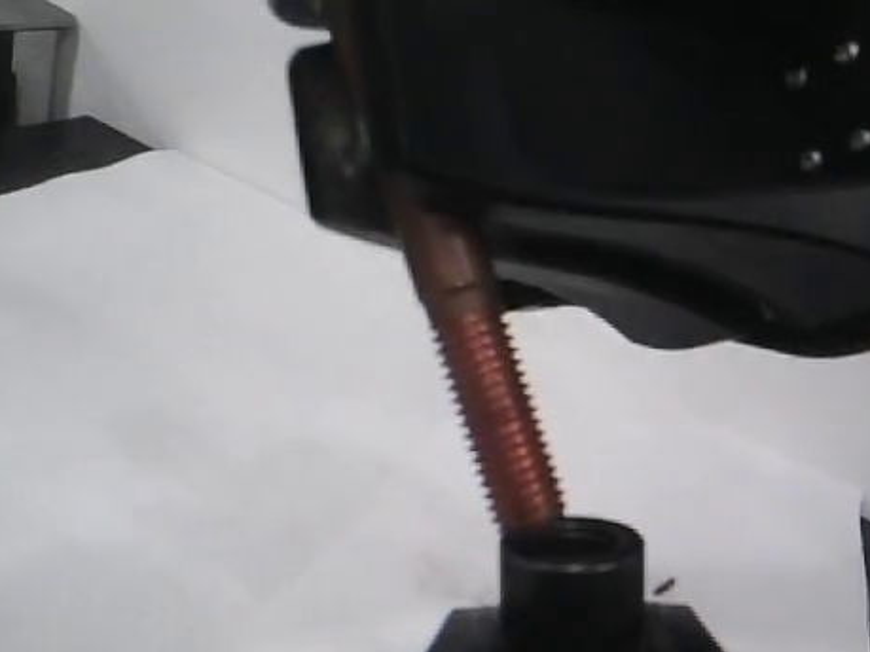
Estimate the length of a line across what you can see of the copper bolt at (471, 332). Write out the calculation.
Actual span: about 4.1 cm
Opposite edges: (426, 205), (541, 526)
Span in the image = sqrt((541 - 426)^2 + (526 - 205)^2) = 341 px
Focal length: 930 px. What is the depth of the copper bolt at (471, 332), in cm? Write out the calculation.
Distance = focal length * actual span / span in the image = 930 * 4.1 / 341 = 11.2 cm
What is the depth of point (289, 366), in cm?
53.6
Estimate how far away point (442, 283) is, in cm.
11.4
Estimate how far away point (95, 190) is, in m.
0.602
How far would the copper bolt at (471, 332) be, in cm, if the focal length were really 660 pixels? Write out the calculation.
Distance = focal length * actual span / span in the image = 660 * 4.1 / 341 = 7.9 cm
